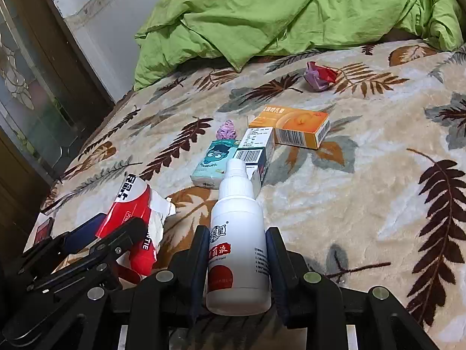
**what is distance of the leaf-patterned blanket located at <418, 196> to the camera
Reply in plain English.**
Relative to the camera, the leaf-patterned blanket located at <418, 196> sits at a depth of 16.3 centimetres.

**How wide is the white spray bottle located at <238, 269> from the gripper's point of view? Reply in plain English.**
The breadth of the white spray bottle located at <238, 269> is about 2.6 centimetres.

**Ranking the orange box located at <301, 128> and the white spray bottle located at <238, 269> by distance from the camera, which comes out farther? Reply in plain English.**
As for the orange box located at <301, 128> and the white spray bottle located at <238, 269>, the farther away is the orange box.

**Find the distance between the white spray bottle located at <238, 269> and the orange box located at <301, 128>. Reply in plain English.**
The actual distance between the white spray bottle located at <238, 269> and the orange box located at <301, 128> is close to 21.1 centimetres.

